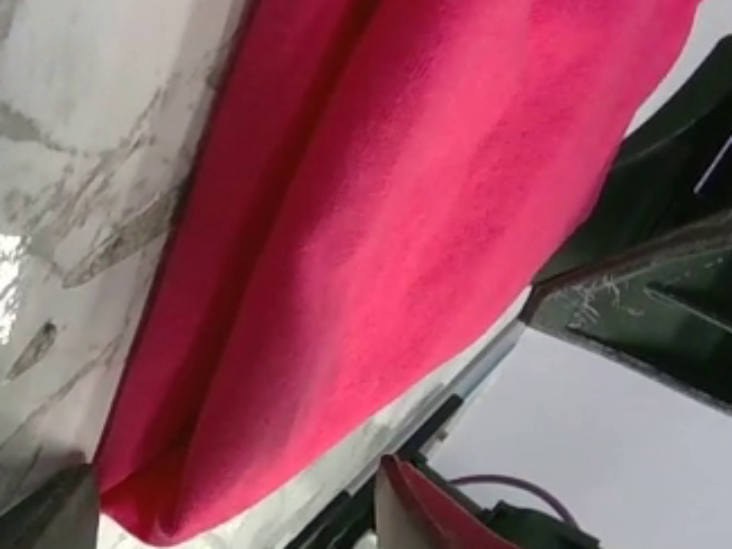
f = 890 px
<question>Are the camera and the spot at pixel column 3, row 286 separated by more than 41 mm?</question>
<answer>Yes</answer>
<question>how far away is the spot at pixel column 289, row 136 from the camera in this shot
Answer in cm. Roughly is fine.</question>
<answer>11 cm</answer>
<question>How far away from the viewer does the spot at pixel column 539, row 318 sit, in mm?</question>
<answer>262 mm</answer>
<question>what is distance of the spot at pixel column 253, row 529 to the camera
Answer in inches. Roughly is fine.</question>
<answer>13 in</answer>
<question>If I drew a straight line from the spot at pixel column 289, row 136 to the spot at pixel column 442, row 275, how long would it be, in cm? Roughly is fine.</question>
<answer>7 cm</answer>
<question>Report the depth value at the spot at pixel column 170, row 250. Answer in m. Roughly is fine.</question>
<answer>0.12 m</answer>
